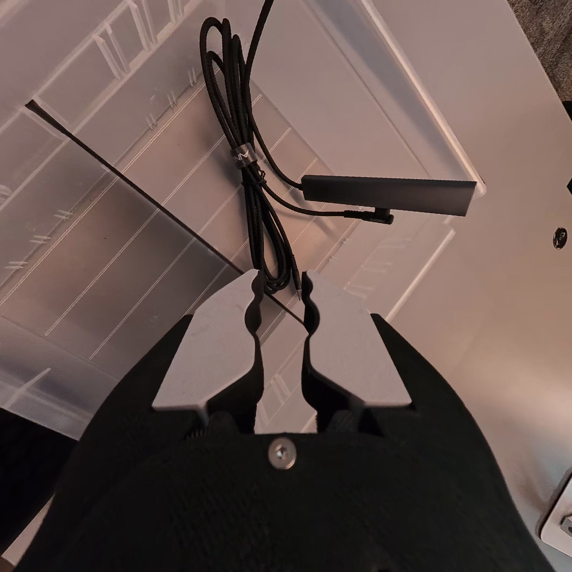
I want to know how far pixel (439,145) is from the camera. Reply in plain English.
It's roughly 14.9 cm from the lens.
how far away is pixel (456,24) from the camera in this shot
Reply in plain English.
It's about 24.9 cm away.
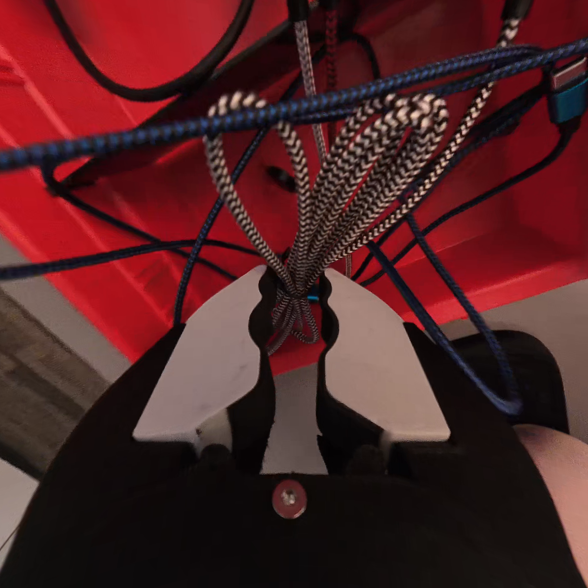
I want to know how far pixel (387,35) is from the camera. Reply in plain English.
It's roughly 14.3 cm from the lens.
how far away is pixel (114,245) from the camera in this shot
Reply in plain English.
It's about 13.8 cm away.
